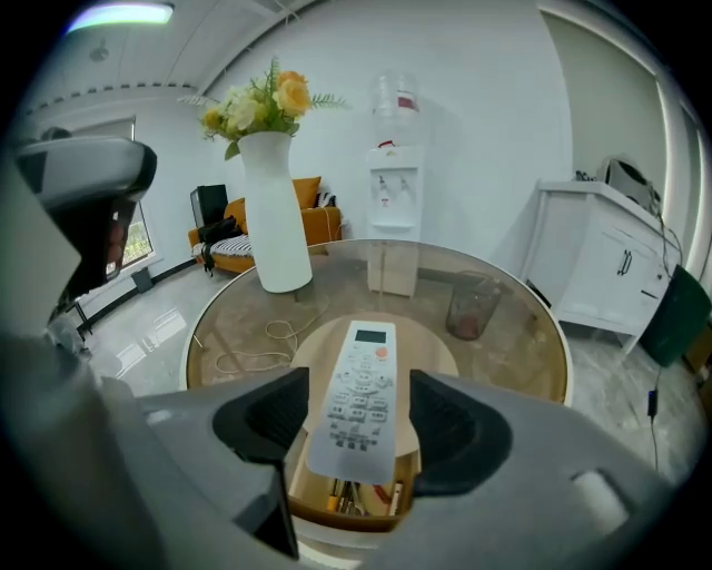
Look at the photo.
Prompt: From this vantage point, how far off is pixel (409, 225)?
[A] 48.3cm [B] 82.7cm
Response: B

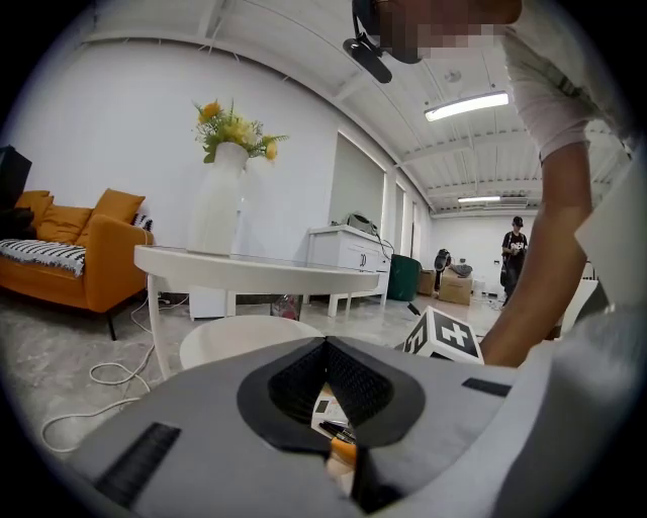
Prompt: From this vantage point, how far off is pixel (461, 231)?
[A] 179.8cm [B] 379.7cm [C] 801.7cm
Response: B

